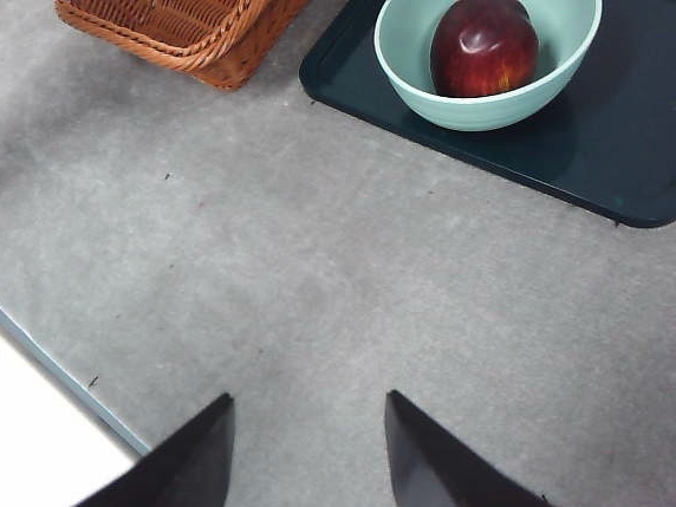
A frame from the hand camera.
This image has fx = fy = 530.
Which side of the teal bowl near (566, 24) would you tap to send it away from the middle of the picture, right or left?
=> left
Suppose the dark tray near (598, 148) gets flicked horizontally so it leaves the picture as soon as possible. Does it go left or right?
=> right
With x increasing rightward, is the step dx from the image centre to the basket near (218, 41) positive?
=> no
